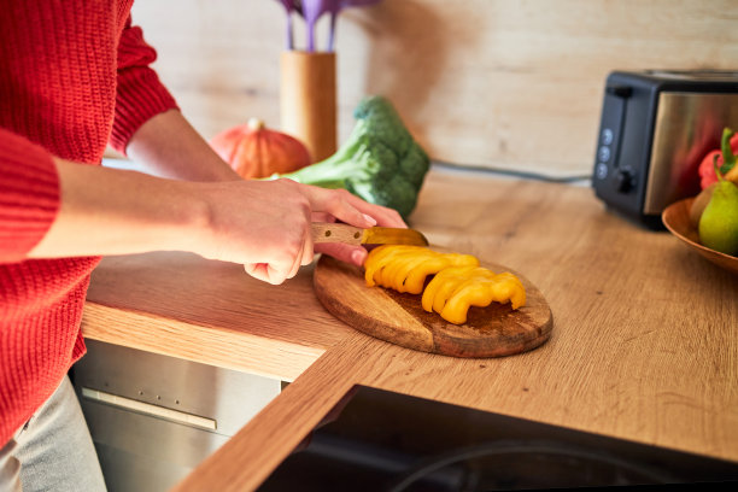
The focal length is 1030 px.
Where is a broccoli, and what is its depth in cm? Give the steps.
Position in the image: (374, 160)
Edge pixels: (271, 176), (425, 153)
Size in pixels = sqrt((425 - 271)**2 + (176 - 153)**2) = 156 px
Real size ~ 20.7 cm
Distance = focal length * real size / size in pixels = 1030 * 20.7 / 156 = 136.7 cm
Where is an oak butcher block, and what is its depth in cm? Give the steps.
Position in the image: (432, 326)
Edge pixels: (316, 294), (548, 335)
Size in pixels = sqrt((548 - 316)**2 + (335 - 294)**2) = 236 px
Real size ~ 23.6 cm
Distance = focal length * real size / size in pixels = 1030 * 23.6 / 236 = 103.0 cm
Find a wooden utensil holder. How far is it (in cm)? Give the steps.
Position in the image: (309, 100)
Edge pixels: (303, 52), (317, 160)
Size in pixels = sqrt((317 - 303)**2 + (160 - 52)**2) = 109 px
Real size ~ 17.6 cm
Distance = focal length * real size / size in pixels = 1030 * 17.6 / 109 = 166.3 cm
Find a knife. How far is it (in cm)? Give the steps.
Position in the image: (365, 235)
Edge pixels: (312, 232), (427, 240)
Size in pixels = sqrt((427 - 312)**2 + (240 - 232)**2) = 115 px
Real size ~ 12.4 cm
Distance = focal length * real size / size in pixels = 1030 * 12.4 / 115 = 111.1 cm
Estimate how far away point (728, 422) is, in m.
0.910
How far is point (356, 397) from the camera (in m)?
0.930
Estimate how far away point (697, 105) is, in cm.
134.7
